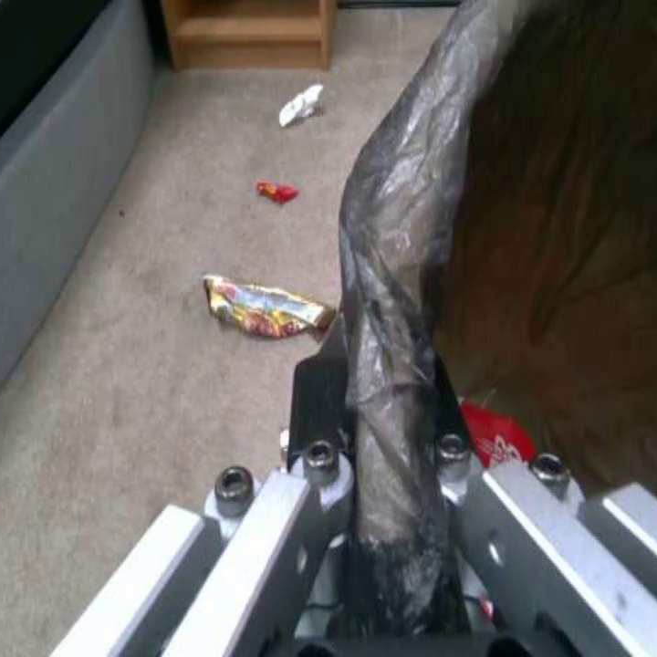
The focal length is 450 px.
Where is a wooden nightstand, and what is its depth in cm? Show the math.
Pixel: (212, 33)
Edges: (168, 34), (331, 34)
Apparent size = 331 − 168 = 163 px
Real size ≈ 41.9 cm
Depth = focal length × real size / apparent size = 450 × 41.9 / 163 = 115.7 cm
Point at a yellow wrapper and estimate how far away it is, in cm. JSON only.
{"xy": [264, 311], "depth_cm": 69.0}
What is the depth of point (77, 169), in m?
0.780
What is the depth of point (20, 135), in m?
0.672
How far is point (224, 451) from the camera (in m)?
0.595
